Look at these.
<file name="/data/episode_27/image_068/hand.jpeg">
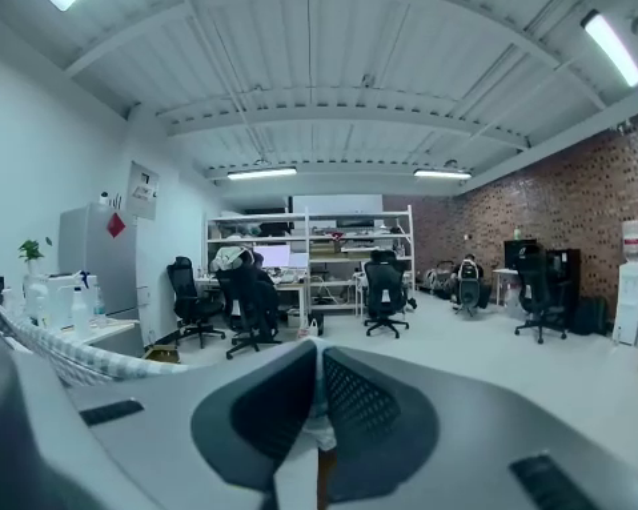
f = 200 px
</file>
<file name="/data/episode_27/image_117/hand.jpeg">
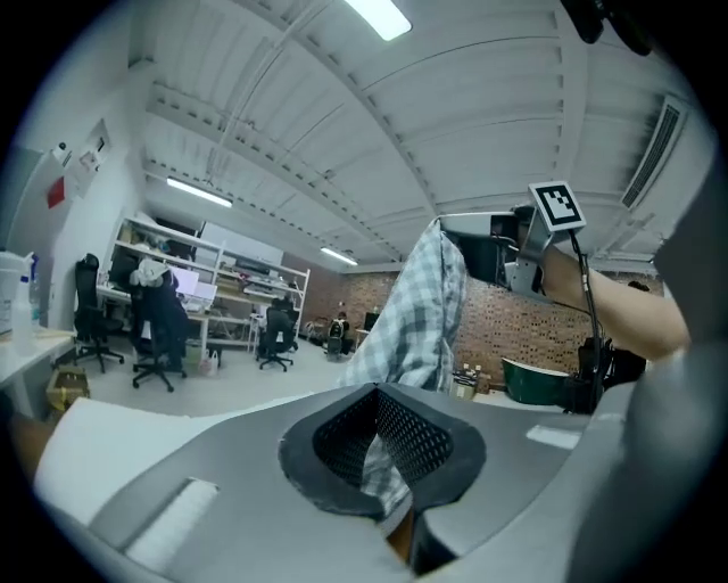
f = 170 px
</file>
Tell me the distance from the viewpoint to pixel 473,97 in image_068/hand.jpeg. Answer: 1.59 m
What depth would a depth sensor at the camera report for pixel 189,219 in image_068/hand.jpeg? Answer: 3.00 m
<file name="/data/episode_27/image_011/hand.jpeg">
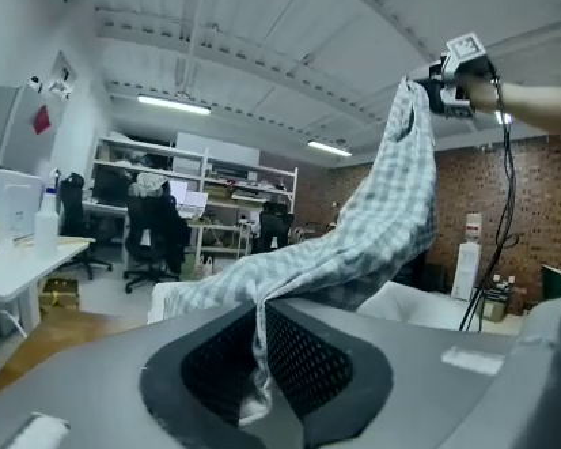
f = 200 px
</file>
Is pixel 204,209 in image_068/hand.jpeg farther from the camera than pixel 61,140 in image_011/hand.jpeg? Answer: yes
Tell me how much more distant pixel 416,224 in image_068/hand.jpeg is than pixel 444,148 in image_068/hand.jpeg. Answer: 3.40 m
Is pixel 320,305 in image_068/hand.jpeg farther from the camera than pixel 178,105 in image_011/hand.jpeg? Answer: yes
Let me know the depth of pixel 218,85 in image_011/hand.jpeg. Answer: 2.66 m
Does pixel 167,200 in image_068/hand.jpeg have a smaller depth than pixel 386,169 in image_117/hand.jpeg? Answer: no
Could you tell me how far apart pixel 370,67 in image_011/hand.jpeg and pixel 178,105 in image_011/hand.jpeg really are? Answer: 2.77 m
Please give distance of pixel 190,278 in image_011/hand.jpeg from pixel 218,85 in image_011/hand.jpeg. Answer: 2.93 m
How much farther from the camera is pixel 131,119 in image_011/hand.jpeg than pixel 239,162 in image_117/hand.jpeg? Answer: 1.21 m
